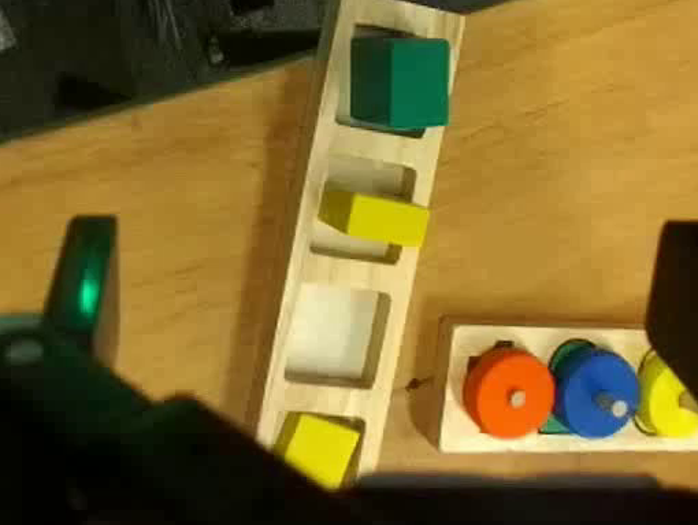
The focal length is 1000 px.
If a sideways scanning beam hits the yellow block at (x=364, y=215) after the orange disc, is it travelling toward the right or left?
left
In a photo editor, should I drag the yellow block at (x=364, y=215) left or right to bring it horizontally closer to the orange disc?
right
